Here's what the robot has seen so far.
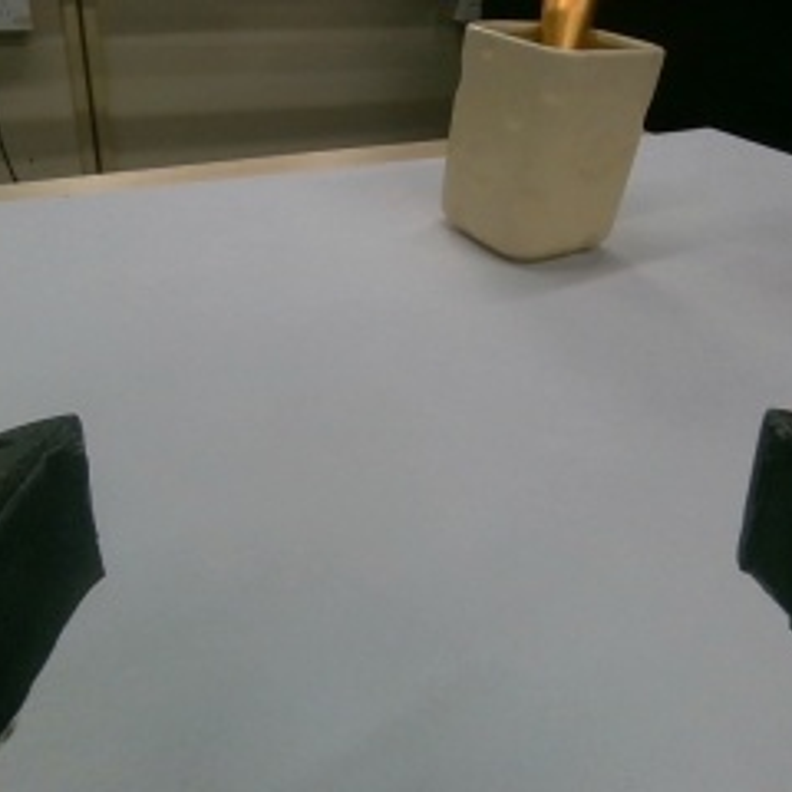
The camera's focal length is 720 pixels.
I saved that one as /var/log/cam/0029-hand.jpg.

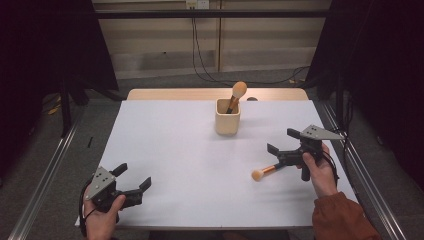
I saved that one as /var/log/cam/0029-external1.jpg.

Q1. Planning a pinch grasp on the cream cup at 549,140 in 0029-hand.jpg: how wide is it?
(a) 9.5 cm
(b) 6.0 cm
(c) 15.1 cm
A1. (a) 9.5 cm

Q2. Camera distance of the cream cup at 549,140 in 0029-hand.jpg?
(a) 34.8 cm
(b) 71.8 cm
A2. (a) 34.8 cm

